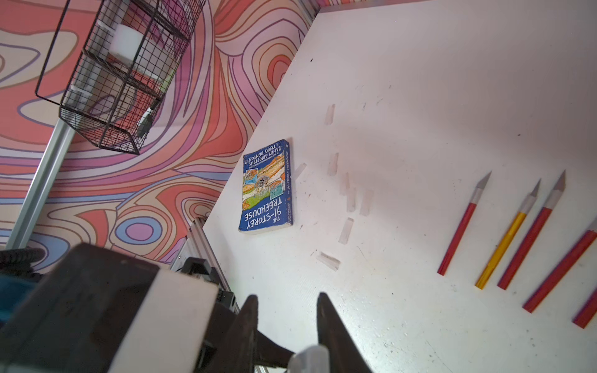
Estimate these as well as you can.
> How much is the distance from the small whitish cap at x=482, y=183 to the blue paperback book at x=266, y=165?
Around 15.7 inches.
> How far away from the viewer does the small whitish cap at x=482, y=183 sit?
Around 10.7 inches.
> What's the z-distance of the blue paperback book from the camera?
Around 20.5 inches.
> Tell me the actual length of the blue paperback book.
Around 7.9 inches.
